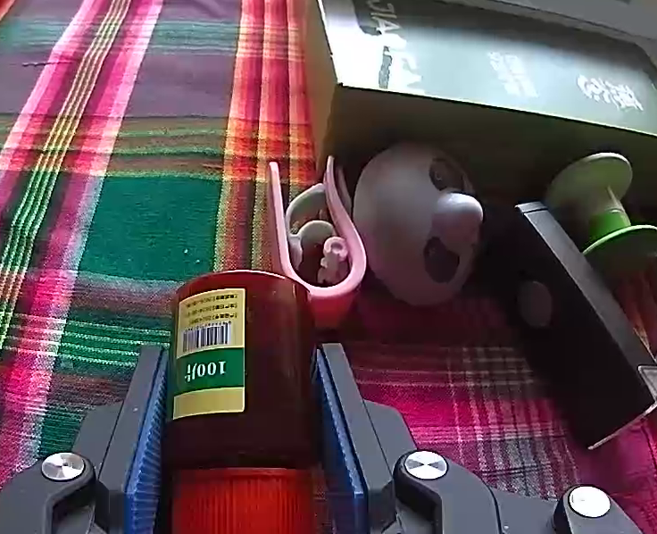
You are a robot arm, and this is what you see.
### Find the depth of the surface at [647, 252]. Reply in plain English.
15.0 cm from the camera.

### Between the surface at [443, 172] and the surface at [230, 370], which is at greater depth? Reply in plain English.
The surface at [443, 172], I'd say.

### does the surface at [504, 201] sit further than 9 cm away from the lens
Yes.

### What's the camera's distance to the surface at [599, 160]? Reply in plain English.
Its depth is about 15.3 cm.

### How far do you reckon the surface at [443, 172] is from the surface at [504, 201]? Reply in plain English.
4.4 cm

